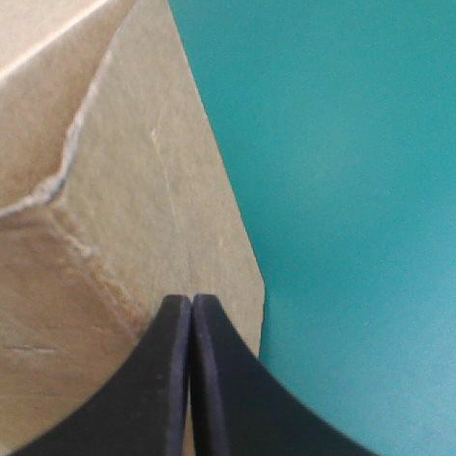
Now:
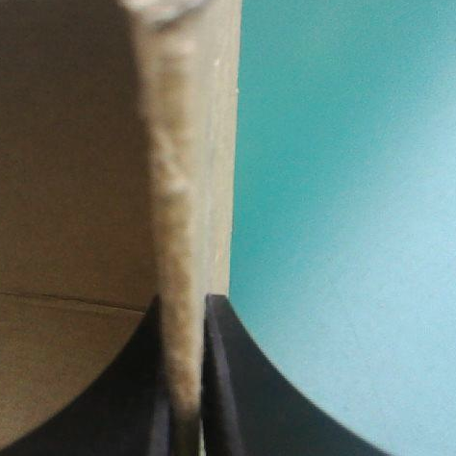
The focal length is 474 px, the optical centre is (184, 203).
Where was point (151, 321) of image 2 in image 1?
on the gripper
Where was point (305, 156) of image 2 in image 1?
[284, 111]
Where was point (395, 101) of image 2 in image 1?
[374, 52]
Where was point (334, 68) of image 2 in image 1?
[326, 29]
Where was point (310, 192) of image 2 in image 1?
[281, 141]
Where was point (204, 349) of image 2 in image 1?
on the gripper
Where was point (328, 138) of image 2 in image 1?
[306, 93]
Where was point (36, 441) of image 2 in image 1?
on the gripper
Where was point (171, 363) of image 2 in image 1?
on the gripper
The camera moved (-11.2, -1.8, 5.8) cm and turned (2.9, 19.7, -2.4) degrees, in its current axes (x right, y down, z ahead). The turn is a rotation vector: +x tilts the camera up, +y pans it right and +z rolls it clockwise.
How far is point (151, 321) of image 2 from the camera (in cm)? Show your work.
Same point in image 1: it moves with the camera, so can't triangulate
Depth by eye ≈ 10.1 cm
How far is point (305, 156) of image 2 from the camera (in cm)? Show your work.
Same point in image 1: (284, 111)
Lens distortion: small
With the camera's turn undone = (284, 111) rotated by (-2.9, -19.7, 2.4) degrees = (122, 138)
Disparity in x = 122 − 305 = -183 px
Pixels from centre = 122 − 184 = -62 px
Depth = (focal length × move right − pixels from centre × move ahead) / disparity = (474 × (-11.2) − (-62) × 5.8) / (-183) = (-5308.8 − (-359.6)) / (-183) = -4949.2 / (-183) = 27.0 cm
